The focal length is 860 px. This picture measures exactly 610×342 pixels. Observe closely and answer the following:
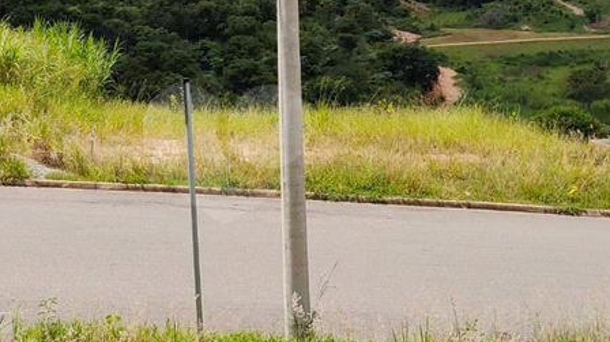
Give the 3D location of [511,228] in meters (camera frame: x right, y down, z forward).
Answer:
(2.87, 0.80, 12.45)

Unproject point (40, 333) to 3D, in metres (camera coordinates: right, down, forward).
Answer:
(-1.91, 1.17, 6.10)

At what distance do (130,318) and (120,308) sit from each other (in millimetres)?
1037

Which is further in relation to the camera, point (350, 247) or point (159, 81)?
point (159, 81)

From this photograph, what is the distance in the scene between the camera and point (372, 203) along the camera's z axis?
13425 mm

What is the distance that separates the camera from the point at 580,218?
13494 mm

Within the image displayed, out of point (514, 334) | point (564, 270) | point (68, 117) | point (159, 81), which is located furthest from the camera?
point (159, 81)

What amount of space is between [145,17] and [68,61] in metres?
20.0

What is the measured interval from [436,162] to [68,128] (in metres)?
6.55

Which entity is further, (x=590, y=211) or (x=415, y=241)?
(x=590, y=211)

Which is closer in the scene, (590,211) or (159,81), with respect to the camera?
(590,211)

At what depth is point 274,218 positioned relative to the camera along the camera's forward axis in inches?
474

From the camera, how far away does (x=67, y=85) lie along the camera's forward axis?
17.9 metres

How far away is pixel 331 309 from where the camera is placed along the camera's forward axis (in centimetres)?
840

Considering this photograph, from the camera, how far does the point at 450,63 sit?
60262mm

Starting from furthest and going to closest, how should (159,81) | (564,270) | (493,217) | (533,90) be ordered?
(533,90) → (159,81) → (493,217) → (564,270)

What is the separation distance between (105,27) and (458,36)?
44.6 meters

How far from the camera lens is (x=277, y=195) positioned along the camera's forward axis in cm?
1347

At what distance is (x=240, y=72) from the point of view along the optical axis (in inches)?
1303

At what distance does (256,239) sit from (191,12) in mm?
29887

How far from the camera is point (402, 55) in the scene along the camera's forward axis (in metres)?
46.7

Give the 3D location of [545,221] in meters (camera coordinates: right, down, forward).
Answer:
(3.51, 0.73, 13.08)

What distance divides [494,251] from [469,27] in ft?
233
